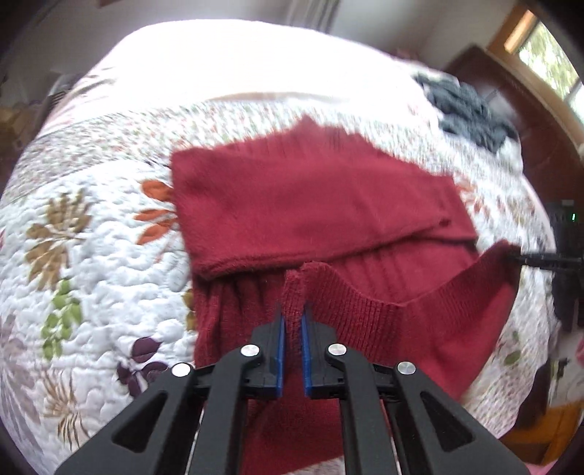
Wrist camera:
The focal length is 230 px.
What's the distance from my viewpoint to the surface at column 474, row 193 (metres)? 0.396 m
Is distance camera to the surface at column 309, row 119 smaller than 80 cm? Yes
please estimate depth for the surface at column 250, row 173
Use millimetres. 259 mm
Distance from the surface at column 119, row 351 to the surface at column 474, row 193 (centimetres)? 68.2 cm
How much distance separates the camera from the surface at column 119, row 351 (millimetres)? 130 mm
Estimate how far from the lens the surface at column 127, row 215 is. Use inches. 7.4 in
